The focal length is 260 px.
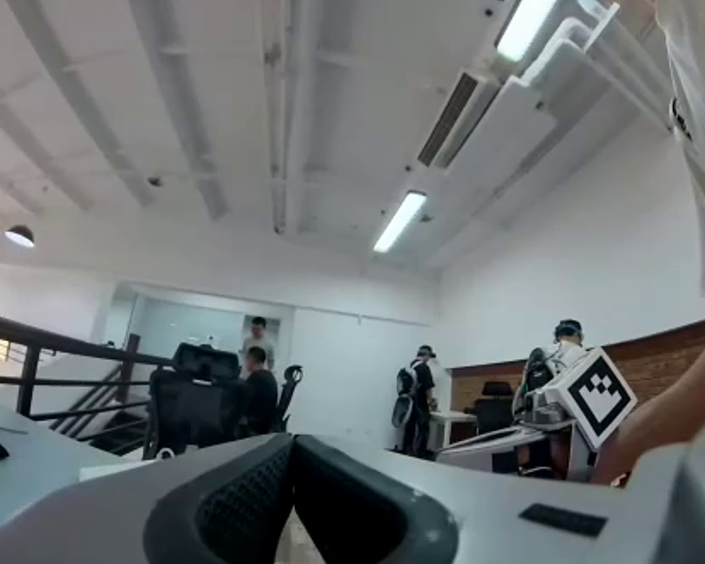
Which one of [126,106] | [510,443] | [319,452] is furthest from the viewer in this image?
[126,106]

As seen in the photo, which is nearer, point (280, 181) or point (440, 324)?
point (280, 181)

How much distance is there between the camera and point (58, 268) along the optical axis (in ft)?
9.439

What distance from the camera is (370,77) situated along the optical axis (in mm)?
2071

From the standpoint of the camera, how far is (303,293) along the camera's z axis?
408.2cm

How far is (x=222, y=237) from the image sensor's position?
4.001 metres

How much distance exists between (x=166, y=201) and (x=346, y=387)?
4605 mm

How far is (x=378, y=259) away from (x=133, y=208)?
4.730 meters

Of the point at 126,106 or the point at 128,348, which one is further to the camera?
the point at 128,348

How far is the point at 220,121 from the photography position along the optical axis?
8.248 feet

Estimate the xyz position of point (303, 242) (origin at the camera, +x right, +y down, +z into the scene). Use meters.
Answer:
(-0.817, -0.687, 4.370)

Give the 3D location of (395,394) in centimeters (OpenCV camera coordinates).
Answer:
(75.6, 180.0, 400.6)

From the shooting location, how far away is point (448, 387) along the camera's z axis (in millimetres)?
4100

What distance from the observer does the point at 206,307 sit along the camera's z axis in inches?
186.20

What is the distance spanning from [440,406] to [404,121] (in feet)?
13.108

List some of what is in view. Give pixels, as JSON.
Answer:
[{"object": "marker cube", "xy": [593, 394]}]

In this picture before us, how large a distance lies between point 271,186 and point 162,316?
375.4cm

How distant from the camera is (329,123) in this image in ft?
8.408
